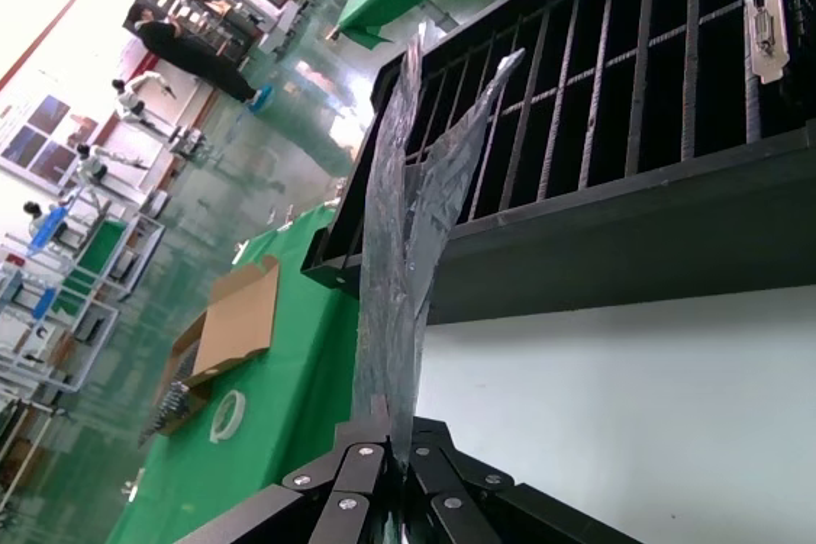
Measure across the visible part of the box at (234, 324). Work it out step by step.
Physical size ≈ 43.8 cm
Edges: (163, 433), (277, 260)
Size in the image = √((277 − 163)² + (433 − 260)²) = 207 px
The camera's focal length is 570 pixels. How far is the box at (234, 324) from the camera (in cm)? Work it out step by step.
Depth = focal length × physical size ÷ size in the image = 570 × 43.8 ÷ 207 = 120.6 cm
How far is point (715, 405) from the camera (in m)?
0.401
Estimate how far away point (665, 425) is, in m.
0.420
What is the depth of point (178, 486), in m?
1.050
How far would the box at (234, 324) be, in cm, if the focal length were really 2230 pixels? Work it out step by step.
Depth = focal length × physical size ÷ size in the image = 2230 × 43.8 ÷ 207 = 471.9 cm
